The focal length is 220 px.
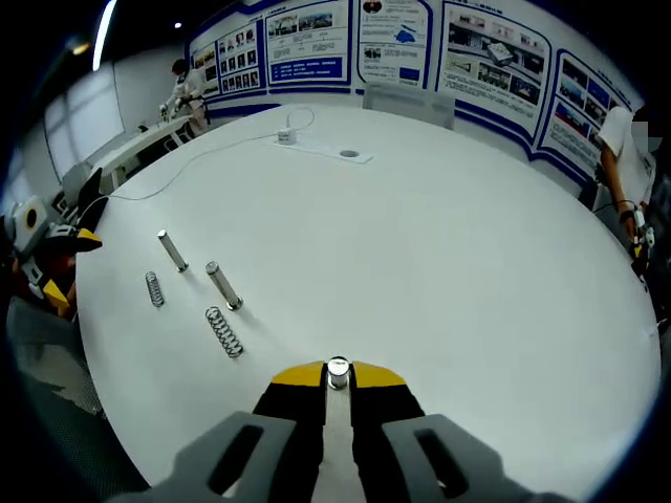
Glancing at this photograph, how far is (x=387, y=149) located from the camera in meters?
0.467

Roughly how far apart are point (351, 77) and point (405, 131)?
176.9 centimetres

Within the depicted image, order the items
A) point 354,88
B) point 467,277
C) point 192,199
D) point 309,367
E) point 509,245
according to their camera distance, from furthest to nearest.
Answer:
point 354,88 → point 192,199 → point 509,245 → point 467,277 → point 309,367

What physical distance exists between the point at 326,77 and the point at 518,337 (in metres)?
2.596

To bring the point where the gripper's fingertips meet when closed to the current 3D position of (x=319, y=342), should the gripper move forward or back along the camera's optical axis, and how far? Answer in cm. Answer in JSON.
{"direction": "forward", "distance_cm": 5.1}

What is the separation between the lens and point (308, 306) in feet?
0.652

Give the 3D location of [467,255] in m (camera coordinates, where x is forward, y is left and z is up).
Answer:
(0.246, -0.160, 0.005)

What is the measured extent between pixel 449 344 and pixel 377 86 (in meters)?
1.084

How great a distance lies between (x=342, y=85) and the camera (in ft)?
5.830

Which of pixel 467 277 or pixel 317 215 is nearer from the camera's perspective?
pixel 467 277

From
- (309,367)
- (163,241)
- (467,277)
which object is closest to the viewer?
(309,367)

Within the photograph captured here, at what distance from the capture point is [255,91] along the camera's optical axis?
7.427 ft

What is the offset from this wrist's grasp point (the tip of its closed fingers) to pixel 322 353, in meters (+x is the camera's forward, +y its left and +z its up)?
(0.044, 0.018, -0.016)

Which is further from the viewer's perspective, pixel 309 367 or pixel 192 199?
pixel 192 199

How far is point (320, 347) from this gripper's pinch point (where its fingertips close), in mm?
53

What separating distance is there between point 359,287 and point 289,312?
7.0 cm

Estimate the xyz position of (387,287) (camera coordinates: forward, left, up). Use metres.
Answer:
(0.214, -0.047, -0.028)

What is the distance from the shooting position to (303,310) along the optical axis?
196mm

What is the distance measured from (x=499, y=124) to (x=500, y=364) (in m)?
2.091

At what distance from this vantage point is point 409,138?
1.794 ft

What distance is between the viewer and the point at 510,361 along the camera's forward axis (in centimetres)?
15.3

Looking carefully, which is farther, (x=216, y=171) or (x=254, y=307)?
(x=216, y=171)

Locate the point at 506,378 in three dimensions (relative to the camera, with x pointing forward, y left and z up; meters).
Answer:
(0.142, -0.159, -0.114)

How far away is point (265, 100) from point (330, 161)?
115.16 inches

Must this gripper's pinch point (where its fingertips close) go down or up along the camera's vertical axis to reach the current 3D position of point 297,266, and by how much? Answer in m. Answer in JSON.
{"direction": "up", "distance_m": 0.054}

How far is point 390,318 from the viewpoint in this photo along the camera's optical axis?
192 millimetres

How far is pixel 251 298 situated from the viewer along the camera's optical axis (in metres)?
0.202
